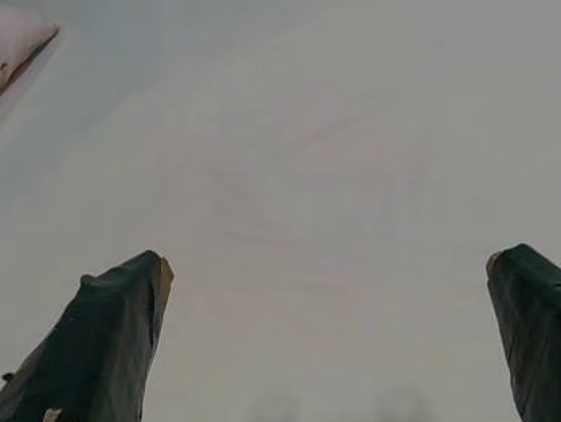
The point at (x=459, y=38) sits 58 centimetres from the camera.
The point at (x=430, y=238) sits 43 centimetres from the camera.
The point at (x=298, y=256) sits 45 centimetres from the camera.
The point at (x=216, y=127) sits 58 centimetres from the camera.
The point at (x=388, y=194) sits 47 centimetres from the camera.
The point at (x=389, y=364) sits 37 centimetres from the camera.
